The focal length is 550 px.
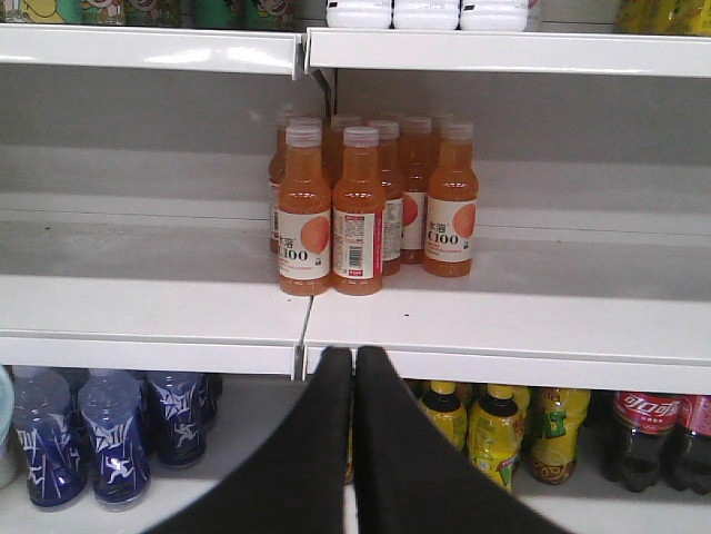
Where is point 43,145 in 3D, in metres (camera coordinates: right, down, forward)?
(-0.469, -0.159, 0.844)

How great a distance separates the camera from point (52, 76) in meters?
0.81

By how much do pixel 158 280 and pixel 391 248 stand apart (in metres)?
0.29

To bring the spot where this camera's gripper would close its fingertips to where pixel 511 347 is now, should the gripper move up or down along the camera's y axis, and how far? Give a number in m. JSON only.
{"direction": "down", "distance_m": 0.070}

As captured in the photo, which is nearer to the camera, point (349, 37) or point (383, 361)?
point (383, 361)

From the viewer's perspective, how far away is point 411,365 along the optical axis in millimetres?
559

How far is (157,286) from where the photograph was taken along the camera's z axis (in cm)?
67.4

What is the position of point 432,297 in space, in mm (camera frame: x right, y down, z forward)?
(97, 58, 667)

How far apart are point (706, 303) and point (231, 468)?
66.6 cm

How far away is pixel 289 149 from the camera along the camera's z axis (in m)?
0.61

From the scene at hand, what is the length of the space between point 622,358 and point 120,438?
591 millimetres

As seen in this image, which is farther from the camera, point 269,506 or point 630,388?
point 630,388

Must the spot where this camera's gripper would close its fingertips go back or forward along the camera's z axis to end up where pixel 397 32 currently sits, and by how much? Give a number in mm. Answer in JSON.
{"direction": "forward", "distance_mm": 320}

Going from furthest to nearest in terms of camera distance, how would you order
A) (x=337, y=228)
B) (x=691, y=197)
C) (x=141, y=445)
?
1. (x=691, y=197)
2. (x=141, y=445)
3. (x=337, y=228)

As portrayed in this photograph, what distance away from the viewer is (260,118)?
823 mm

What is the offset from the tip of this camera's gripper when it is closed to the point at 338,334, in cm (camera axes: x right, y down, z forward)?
(-1.5, 5.9, 45.9)

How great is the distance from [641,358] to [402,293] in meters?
0.26

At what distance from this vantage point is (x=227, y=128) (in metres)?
0.83

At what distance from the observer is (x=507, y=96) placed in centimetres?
79.7

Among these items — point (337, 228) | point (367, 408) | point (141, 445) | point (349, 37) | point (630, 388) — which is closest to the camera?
point (367, 408)

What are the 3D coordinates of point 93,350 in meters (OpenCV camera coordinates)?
(-0.260, 0.102, 0.558)

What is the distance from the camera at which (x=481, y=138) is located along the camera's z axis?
82.3cm

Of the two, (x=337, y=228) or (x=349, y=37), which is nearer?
(x=349, y=37)

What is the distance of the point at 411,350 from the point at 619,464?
41.9 centimetres

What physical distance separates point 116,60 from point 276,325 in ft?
0.98

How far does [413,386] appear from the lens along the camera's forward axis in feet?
2.29

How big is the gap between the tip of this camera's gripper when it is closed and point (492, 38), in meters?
0.39
